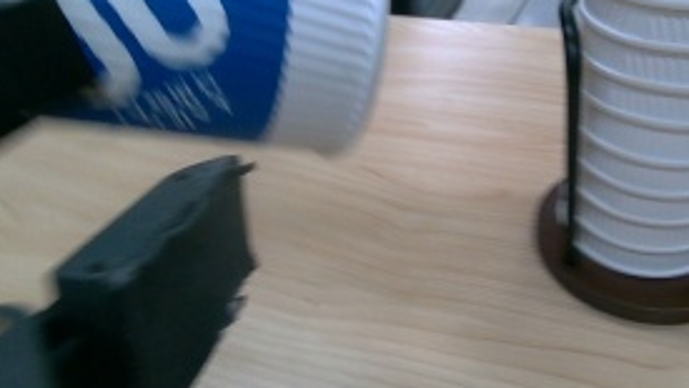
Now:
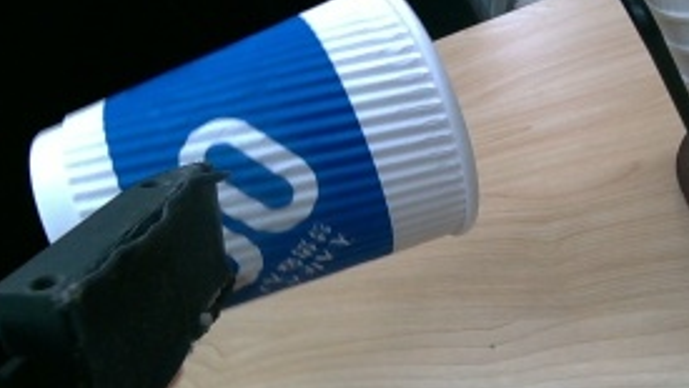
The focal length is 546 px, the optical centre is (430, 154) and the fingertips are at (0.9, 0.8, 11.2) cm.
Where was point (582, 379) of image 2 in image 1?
[385, 356]
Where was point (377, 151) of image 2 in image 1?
[296, 34]
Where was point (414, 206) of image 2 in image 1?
[306, 103]
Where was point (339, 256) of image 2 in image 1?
[216, 123]
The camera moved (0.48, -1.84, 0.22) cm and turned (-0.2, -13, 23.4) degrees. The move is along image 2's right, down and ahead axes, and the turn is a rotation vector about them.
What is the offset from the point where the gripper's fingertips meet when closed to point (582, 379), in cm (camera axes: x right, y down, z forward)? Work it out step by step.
Match in image 1: (385, 356)
Lens distortion: small
Without the rotation = (385, 356) rotated by (0.2, 13, -23.4) degrees = (592, 335)
Parallax in y = 335 - 379 = -44 px
Pixels from centre = 335 - 154 = 181 px
Depth = (focal length * move down - pixels from centre * move ahead) / parallax = (546 * (-1.84) - 181 * 0.22) / (-44) = (-1004.64 - 39.82) / (-44) = -1044.46 / (-44) = 23.7 cm
Right of the camera = (x - centre x) * depth / focal length = (582 - 430) * 23.7 / 546 = 6.6 cm
Down from the camera = (y - centre y) * depth / focal length = (379 - 154) * 23.7 / 546 = 9.8 cm
From the fingertips = (right, down, depth) - fingertips = (6.6, 9.8, 23.7) - (0.9, 0.8, 11.2) = (5.7, 9.0, 12.5) cm
Would the fingertips close on that exact spot? no
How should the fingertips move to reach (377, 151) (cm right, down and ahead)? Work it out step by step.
Match in image 1: (296, 34)
Lens distortion: small
Without the rotation = (296, 34) rotated by (0.2, 13, -23.4) degrees = (384, 73)
Parallax in y = 73 - 151 = -78 px
Pixels from centre = 73 - 154 = -81 px
Depth = (focal length * move down - pixels from centre * move ahead) / parallax = (546 * (-1.84) - (-81) * 0.22) / (-78) = (-1004.64 - (-17.82)) / (-78) = -986.82 / (-78) = 12.7 cm
Right of the camera = (x - centre x) * depth / focal length = (377 - 430) * 12.7 / 546 = -1.2 cm
Down from the camera = (y - centre y) * depth / focal length = (151 - 154) * 12.7 / 546 = -0.1 cm
From the fingertips = (right, down, depth) - fingertips = (-1.2, -0.1, 12.7) - (0.9, 0.8, 11.2) = (-2.1, -0.9, 1.5) cm
Would the fingertips close on that exact spot? no
